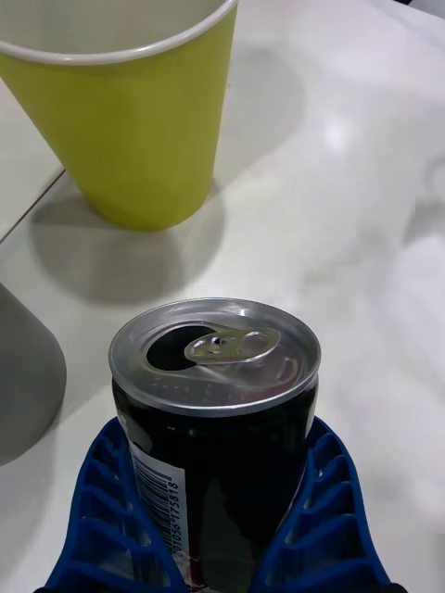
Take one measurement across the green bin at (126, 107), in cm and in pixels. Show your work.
Actual size ≈ 16.0 cm
Edges: (27, 115), (221, 115)
Size in the image = 221 - 27 = 194 px
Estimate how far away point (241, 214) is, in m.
0.437
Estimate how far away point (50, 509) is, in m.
0.322
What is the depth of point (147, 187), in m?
0.344
